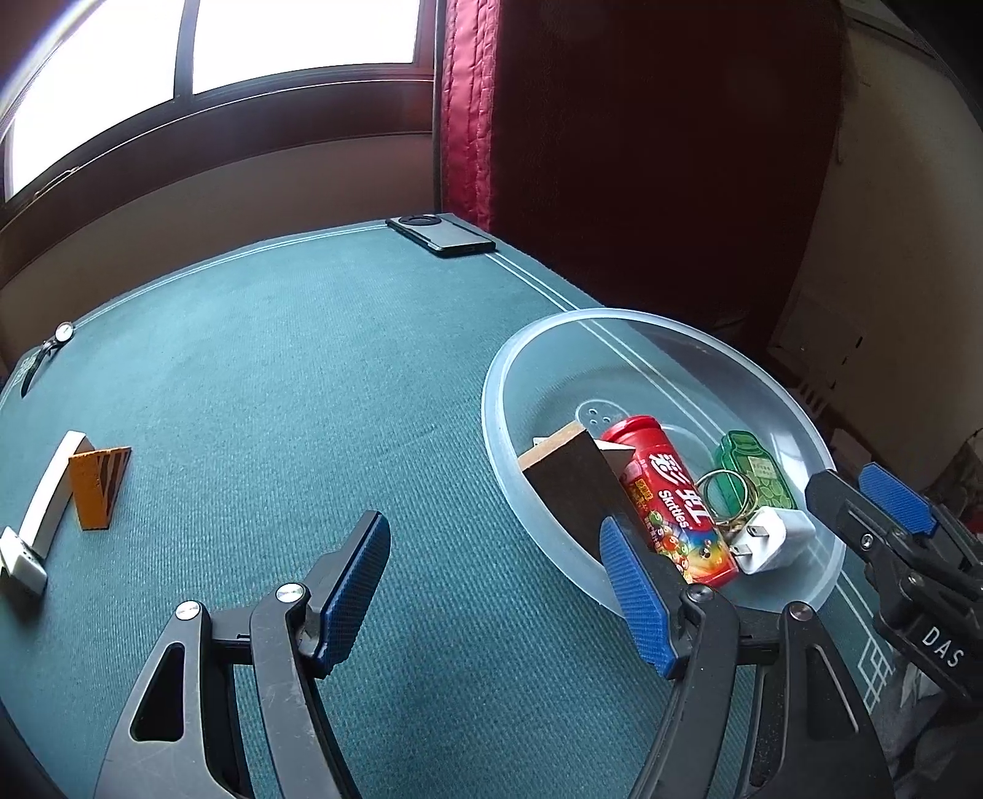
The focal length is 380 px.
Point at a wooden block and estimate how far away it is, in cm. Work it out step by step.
Location: (572, 486)
Opposite edges: (553, 515), (615, 473)
Size in pixels = √((615 − 553)² + (515 − 473)²) = 75 px
Physical size ≈ 2.7 cm
Depth = focal length × physical size / size in pixels = 380 × 2.7 / 75 = 13.7 cm
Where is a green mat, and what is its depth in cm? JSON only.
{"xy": [308, 381], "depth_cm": 21.4}
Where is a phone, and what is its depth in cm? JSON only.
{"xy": [443, 237], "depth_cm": 40.0}
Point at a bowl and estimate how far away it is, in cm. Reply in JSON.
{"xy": [793, 418], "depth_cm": 20.1}
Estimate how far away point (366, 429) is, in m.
0.19
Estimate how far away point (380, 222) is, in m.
0.46
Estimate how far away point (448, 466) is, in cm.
18.3
